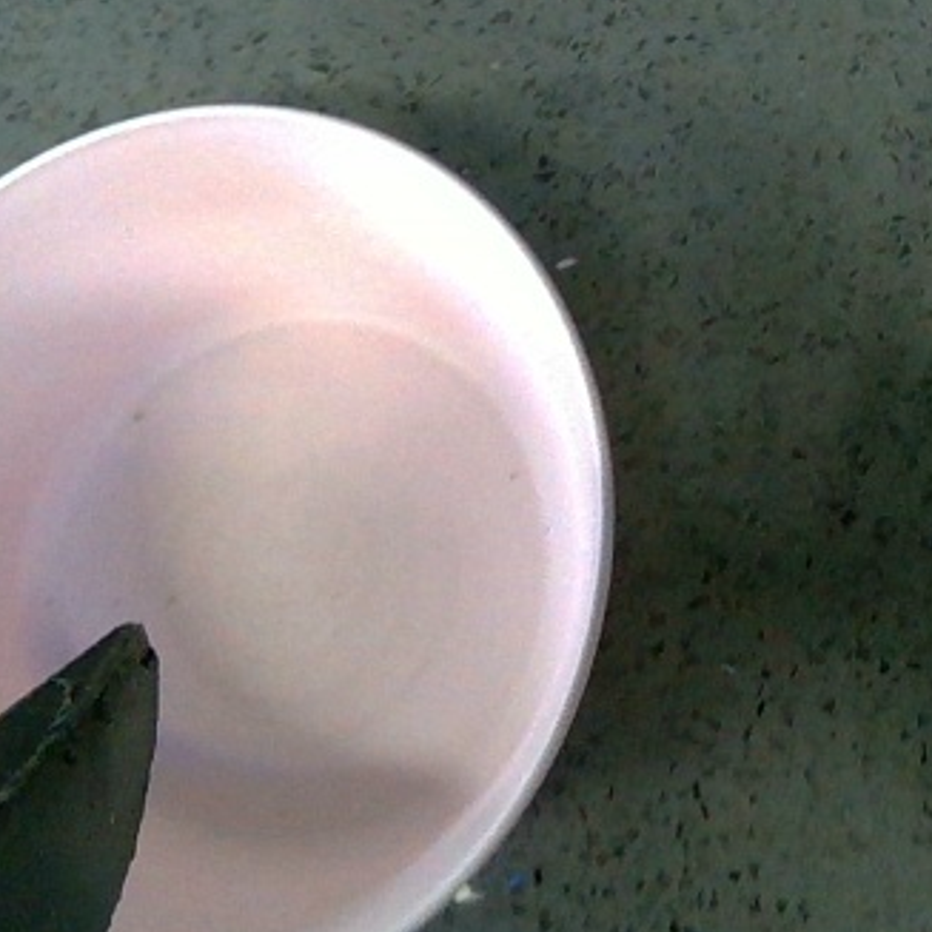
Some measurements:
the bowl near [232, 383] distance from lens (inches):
8
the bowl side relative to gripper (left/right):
left
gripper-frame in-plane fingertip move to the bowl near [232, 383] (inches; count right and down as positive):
-2, 1
